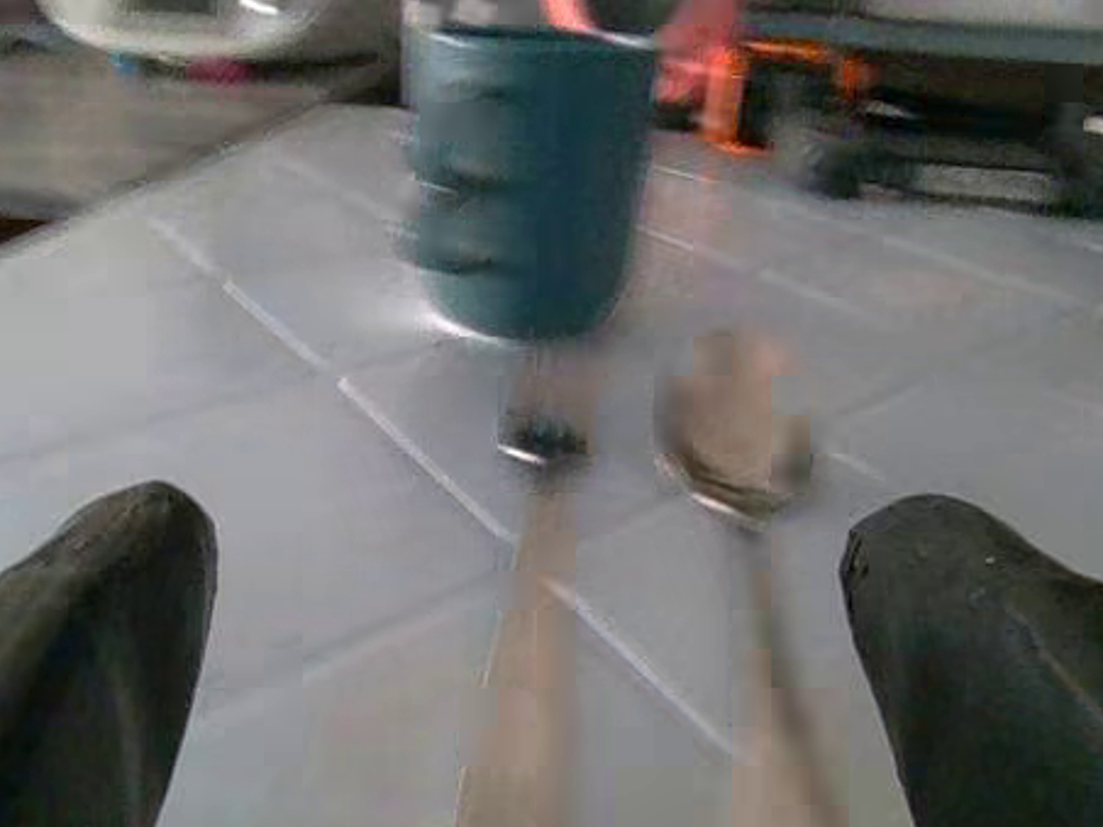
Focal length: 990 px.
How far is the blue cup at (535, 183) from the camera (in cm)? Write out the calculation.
Actual size ≈ 6.8 cm
Edge pixels: (418, 179), (640, 188)
Size in the image = √((640 − 418)² + (188 − 179)²) = 222 px
Depth = focal length × actual size / size in the image = 990 × 6.8 / 222 = 30.3 cm
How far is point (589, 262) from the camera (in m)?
0.31
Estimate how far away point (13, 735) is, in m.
0.06
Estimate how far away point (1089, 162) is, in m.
0.54
